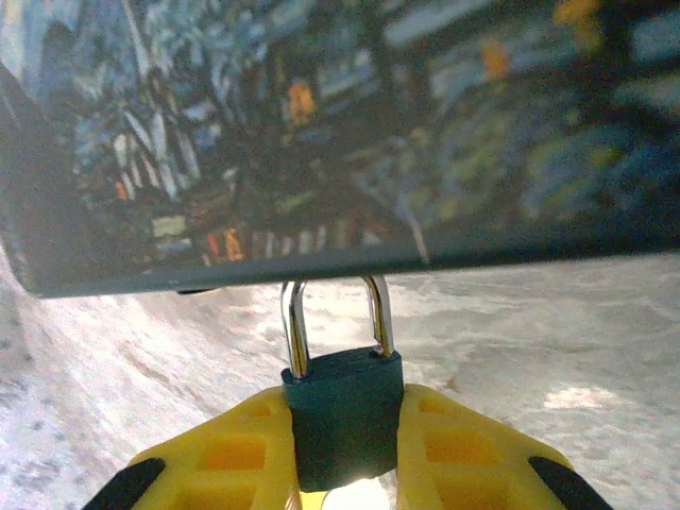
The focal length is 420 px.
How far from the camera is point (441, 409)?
80 millimetres

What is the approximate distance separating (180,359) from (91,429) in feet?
0.862

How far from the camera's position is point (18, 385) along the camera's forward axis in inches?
21.43

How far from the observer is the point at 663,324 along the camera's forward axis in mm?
84

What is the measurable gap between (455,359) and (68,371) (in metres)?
0.433

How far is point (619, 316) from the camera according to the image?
0.290ft

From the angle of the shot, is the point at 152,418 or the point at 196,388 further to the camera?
the point at 152,418

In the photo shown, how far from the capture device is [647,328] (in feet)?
0.281

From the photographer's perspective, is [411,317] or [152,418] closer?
[411,317]

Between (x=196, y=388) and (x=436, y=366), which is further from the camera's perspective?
(x=196, y=388)

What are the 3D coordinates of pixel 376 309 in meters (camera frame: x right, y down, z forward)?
(0.008, 0.012, 0.089)

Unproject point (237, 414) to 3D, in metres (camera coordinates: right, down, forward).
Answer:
(-0.020, 0.030, 0.078)

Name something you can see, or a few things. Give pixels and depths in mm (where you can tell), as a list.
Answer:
- padlock (342, 404): 78 mm
- flat rectangular box (319, 138)

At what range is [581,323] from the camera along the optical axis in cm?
9.4

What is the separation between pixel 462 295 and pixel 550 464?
0.054m

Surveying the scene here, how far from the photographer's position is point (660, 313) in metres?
0.084

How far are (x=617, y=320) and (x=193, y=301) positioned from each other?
17.9 cm

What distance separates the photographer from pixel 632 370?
0.090 meters
